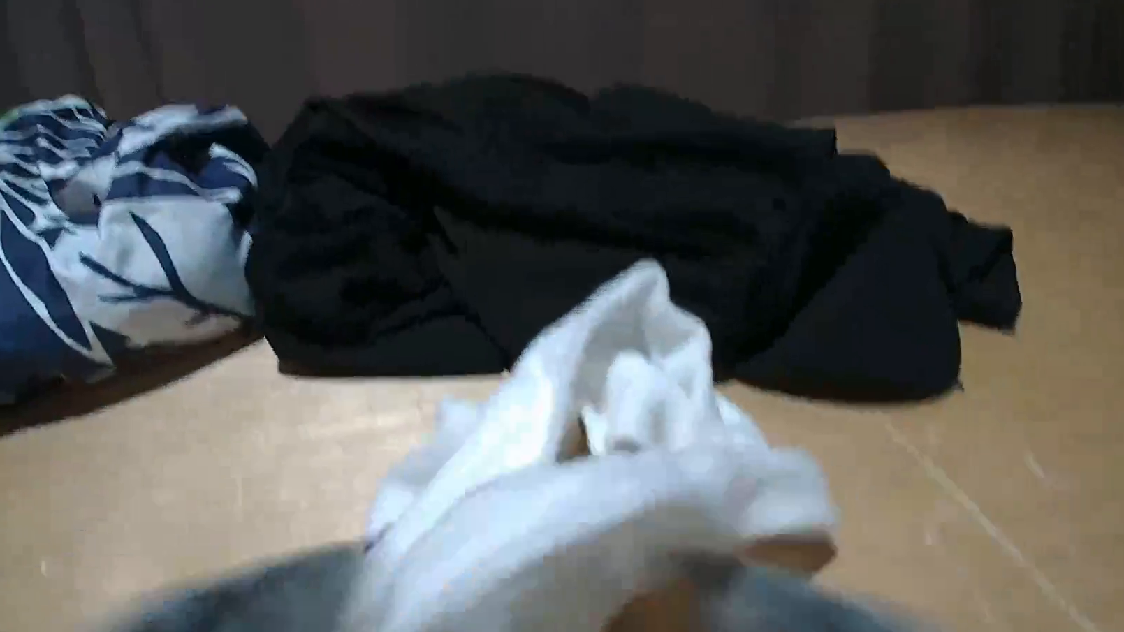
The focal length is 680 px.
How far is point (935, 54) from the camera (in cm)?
100.5
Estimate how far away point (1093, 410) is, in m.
0.176
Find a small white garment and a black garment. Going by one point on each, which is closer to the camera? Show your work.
Small white garment: pixel (510, 546), depth ≈ 9.5 cm
Black garment: pixel (429, 223), depth ≈ 25.0 cm
Compare the depths: 9.5 < 25.0
Closer: small white garment
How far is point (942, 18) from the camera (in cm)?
97.8
